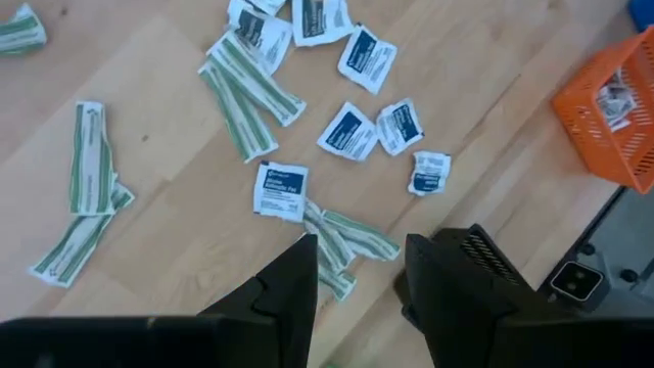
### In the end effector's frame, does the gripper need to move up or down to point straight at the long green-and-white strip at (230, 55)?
up

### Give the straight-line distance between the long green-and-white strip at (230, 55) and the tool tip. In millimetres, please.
222 mm

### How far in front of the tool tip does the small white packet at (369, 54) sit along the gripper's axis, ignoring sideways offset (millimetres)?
235 mm

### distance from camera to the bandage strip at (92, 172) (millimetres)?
250 mm

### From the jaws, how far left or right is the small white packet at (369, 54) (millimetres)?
right by 26 mm

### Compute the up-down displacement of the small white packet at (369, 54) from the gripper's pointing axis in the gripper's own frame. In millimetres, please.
up by 66 mm

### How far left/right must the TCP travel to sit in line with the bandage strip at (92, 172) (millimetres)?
left by 191 mm

